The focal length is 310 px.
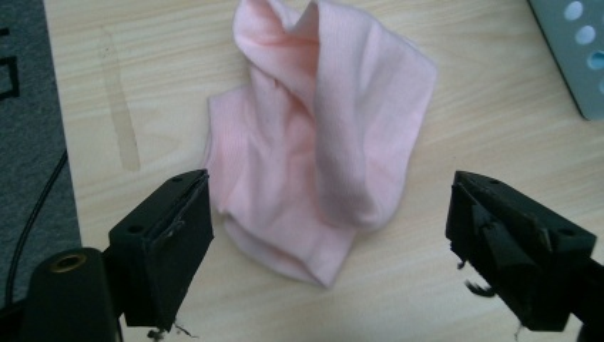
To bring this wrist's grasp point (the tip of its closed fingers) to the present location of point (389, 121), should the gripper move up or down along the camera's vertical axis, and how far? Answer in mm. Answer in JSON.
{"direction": "up", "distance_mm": 36}

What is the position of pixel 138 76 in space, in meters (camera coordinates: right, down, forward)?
(-0.094, -0.055, 0.176)

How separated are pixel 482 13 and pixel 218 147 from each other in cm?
18.0

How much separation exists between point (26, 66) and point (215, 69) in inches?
39.31

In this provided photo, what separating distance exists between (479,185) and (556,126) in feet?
0.46

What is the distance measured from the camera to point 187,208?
81 mm

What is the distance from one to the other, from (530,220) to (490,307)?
121 millimetres

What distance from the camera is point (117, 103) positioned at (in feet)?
0.57

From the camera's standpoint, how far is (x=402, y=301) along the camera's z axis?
6.30 inches

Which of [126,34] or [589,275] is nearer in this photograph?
[589,275]

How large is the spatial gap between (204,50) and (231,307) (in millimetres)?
143

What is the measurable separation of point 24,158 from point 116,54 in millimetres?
872

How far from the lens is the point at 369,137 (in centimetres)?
17.4

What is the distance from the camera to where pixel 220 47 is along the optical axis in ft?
0.59

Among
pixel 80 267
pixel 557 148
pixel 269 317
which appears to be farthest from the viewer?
pixel 557 148

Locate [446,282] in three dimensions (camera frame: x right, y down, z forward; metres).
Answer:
(0.076, 0.059, 0.162)

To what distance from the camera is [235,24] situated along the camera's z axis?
6.75 inches

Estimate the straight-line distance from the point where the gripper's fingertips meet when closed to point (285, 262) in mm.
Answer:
62

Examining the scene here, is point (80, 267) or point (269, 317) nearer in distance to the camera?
point (80, 267)

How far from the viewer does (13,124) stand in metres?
0.81

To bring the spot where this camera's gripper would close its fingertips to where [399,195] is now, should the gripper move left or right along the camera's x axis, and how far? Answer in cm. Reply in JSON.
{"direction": "right", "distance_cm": 4.3}

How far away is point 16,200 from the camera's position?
0.78 m

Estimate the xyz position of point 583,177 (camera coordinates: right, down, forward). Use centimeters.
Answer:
(16.0, 0.4, 17.4)

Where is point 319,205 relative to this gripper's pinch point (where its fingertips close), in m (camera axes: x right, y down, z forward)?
(0.000, 0.010, 0.046)

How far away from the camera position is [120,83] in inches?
6.90

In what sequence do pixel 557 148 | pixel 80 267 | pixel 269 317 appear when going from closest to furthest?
pixel 80 267
pixel 269 317
pixel 557 148

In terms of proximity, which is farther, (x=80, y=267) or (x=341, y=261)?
(x=341, y=261)
